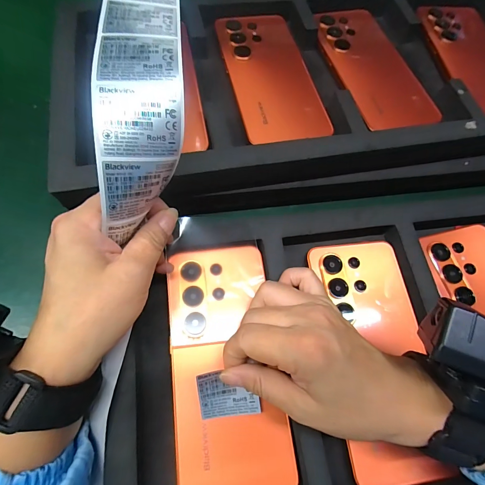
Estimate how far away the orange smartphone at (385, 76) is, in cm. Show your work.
Edges: (332, 12), (409, 126)
True size parallel to the image plane ≈ 13.8 cm
Size in pixels = √((409 - 332)² + (126 - 12)²) = 138 px
Focal length ≈ 300 px
Depth = focal length · true size / size in pixels = 300 · 13.8 / 138 = 30.0 cm
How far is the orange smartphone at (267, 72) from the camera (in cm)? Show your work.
Edges: (254, 16), (292, 140)
True size parallel to the image plane ≈ 12.4 cm
Size in pixels = √((292 - 254)² + (140 - 16)²) = 130 px
Depth = focal length · true size / size in pixels = 300 · 12.4 / 130 = 28.6 cm
